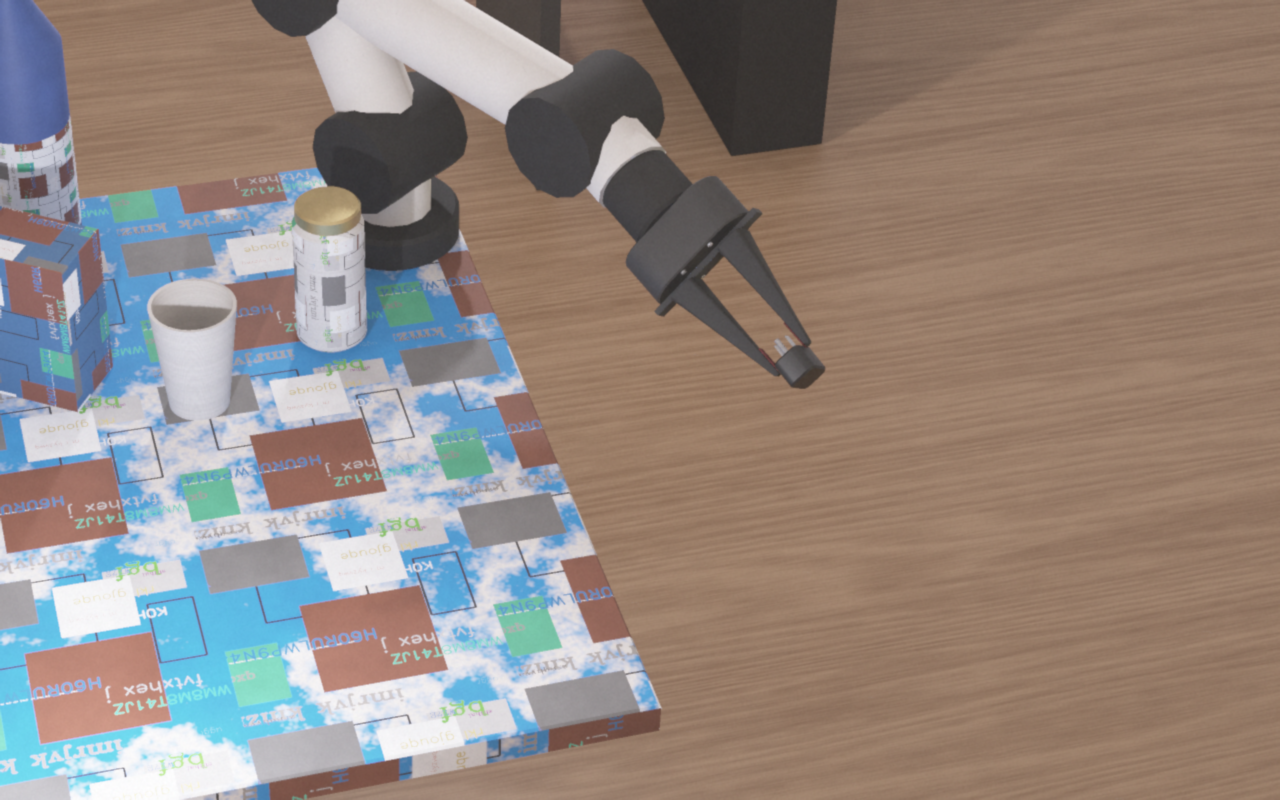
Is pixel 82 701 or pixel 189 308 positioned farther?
pixel 189 308

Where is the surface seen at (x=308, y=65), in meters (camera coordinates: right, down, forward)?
(-0.564, -0.569, 4.492)

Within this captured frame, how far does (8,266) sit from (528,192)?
6.729 ft

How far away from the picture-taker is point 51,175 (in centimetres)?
238.5

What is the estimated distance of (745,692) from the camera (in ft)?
11.15

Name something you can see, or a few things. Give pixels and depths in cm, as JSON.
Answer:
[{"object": "cup", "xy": [195, 345], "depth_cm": 224.4}]

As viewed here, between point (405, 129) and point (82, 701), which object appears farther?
point (405, 129)

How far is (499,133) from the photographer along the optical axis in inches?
171.66

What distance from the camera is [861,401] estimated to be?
152.18 inches

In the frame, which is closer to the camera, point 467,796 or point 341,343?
point 341,343

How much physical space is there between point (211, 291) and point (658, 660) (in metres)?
1.29

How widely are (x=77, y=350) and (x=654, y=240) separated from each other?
508mm

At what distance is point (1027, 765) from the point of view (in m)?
3.32

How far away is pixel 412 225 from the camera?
97.90 inches

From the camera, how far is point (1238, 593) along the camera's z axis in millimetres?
3586

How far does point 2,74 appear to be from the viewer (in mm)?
2303

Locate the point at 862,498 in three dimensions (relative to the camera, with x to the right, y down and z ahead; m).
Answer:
(0.312, 0.138, 3.700)

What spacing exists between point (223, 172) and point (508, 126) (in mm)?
1967
